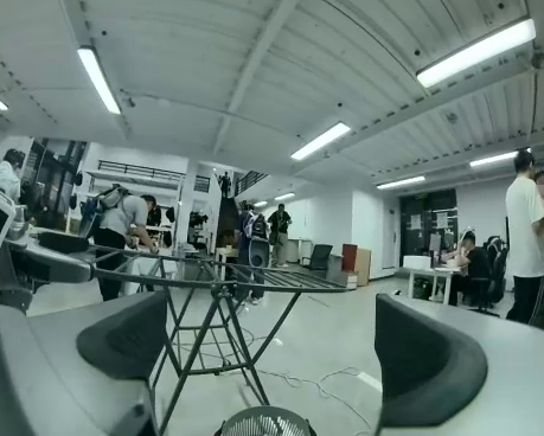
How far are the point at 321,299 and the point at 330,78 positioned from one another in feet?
11.145

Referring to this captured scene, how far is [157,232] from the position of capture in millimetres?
2816

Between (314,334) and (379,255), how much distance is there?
3.882 meters

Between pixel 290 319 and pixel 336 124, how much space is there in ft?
8.392

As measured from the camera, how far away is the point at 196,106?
220.8 cm

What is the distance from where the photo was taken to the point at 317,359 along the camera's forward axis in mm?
1329

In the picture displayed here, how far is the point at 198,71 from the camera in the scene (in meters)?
1.668

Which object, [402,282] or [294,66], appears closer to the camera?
[294,66]

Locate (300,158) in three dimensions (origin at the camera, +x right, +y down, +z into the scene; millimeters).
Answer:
(499, -1041, 2986)

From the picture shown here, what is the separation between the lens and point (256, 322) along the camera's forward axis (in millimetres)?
2009

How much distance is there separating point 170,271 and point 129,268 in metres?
0.601

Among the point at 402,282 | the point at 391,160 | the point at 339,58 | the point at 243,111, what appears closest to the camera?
the point at 339,58

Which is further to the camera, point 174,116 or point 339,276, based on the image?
point 339,276

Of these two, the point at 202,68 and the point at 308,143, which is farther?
the point at 308,143

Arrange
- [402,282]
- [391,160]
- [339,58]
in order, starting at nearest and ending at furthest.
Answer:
1. [339,58]
2. [391,160]
3. [402,282]

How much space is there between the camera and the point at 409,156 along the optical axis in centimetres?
316.0

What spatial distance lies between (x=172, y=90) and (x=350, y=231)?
4.523 metres

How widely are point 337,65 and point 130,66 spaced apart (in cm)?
247.1

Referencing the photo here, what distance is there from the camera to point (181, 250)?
3.057m

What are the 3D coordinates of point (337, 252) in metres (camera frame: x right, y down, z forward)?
(1.692, 0.915, 4.466)

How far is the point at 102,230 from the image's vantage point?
139.6cm

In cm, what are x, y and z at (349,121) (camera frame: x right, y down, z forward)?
(120.3, -148.7, 243.0)

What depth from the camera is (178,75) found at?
1.690 m
